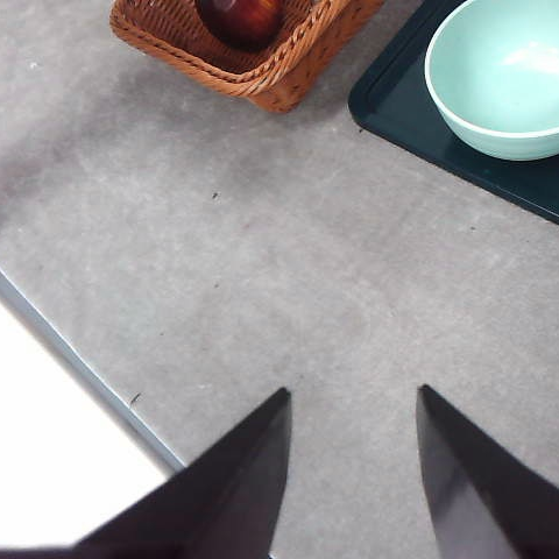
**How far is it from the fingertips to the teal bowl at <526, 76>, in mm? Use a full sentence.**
The distance separating the teal bowl at <526, 76> from the fingertips is 319 millimeters.

